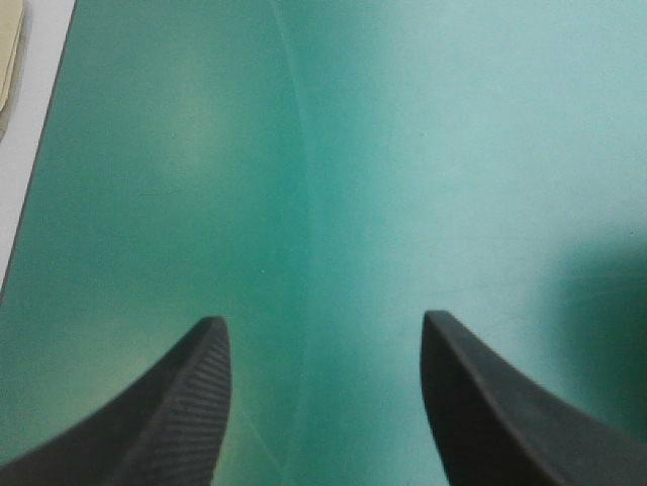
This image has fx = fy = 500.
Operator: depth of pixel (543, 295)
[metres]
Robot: about 0.298 m
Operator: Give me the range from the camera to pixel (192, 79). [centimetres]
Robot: about 35.5 cm
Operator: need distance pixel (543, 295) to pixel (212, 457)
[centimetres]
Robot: about 24.7 cm
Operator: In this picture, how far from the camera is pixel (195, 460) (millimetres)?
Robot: about 93 mm
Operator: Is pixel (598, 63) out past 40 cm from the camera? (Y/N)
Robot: N
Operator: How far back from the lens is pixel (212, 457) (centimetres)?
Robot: about 10.5 cm
